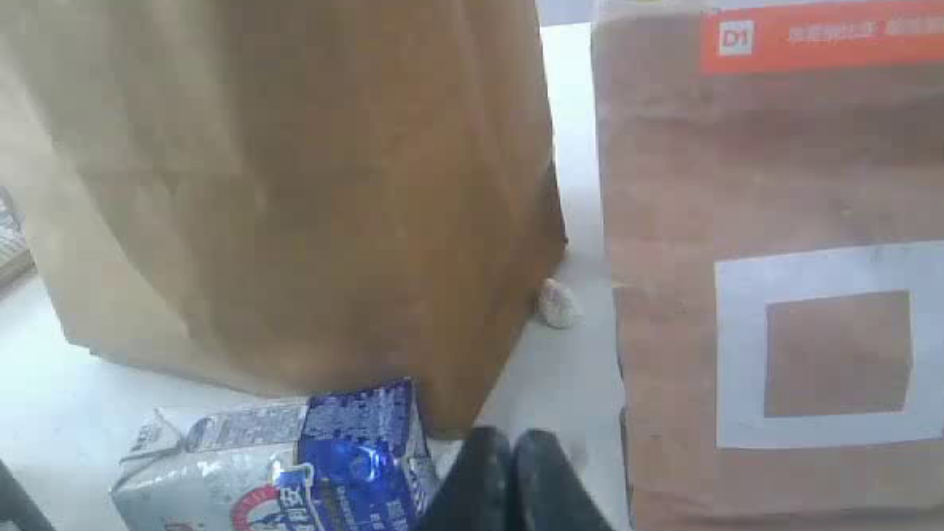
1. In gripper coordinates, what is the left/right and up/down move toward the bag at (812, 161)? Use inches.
Right by 3.1 inches, up by 1.2 inches.
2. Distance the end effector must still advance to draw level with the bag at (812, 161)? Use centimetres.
Approximately 9.8 centimetres.
